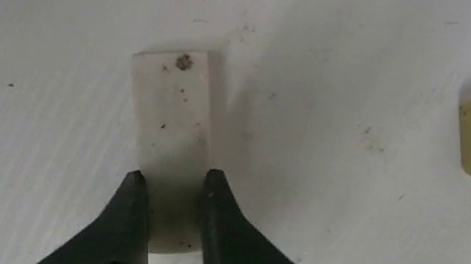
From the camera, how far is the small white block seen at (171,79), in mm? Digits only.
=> 143
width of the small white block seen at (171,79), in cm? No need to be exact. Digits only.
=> 2
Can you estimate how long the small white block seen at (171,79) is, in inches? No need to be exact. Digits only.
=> 2
